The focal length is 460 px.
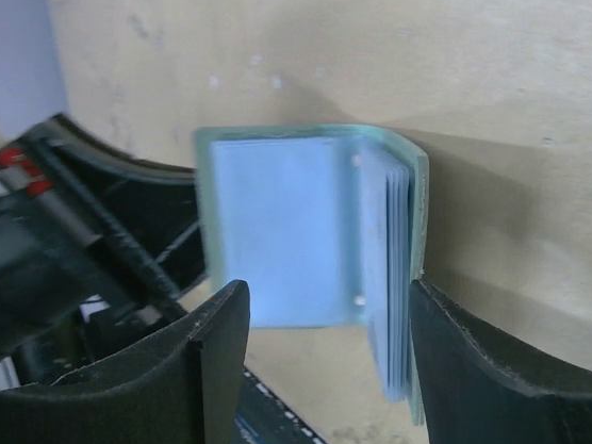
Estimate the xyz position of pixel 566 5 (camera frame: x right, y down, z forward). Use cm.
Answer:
(7.9, -6.3, 13.1)

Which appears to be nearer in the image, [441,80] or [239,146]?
[441,80]

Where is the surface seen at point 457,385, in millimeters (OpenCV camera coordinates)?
(32, 33, 89)

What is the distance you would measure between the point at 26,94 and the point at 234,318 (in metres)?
0.651

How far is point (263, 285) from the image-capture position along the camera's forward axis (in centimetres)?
21.7

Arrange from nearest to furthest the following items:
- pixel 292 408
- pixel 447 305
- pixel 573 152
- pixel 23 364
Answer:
pixel 447 305 < pixel 573 152 < pixel 292 408 < pixel 23 364

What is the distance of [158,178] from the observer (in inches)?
8.92

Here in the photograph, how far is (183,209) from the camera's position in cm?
23.6

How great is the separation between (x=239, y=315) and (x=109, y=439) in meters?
0.075

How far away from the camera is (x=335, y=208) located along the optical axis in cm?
20.6

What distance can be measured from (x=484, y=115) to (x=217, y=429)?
0.132 meters

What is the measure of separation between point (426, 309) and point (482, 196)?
68mm

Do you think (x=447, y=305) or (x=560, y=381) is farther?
(x=447, y=305)

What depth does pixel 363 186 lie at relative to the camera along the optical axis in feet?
0.624

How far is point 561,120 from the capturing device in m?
0.139

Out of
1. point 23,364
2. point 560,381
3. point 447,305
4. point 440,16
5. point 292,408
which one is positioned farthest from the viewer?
point 23,364

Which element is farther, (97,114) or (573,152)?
(97,114)

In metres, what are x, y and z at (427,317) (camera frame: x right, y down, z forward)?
(0.034, 0.025, 0.118)

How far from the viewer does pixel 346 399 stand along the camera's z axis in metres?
0.275

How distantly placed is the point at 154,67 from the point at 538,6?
31.1 centimetres

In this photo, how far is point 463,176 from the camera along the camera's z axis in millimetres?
172

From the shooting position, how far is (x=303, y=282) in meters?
0.215

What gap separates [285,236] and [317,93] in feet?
0.242
